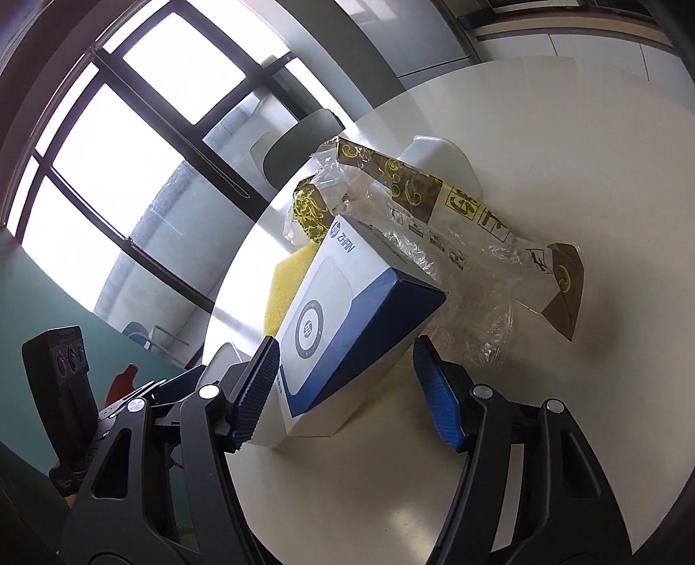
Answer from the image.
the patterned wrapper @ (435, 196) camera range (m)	0.13
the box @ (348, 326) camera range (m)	0.11
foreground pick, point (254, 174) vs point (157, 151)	point (157, 151)
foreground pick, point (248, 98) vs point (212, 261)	point (248, 98)
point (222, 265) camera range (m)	2.08
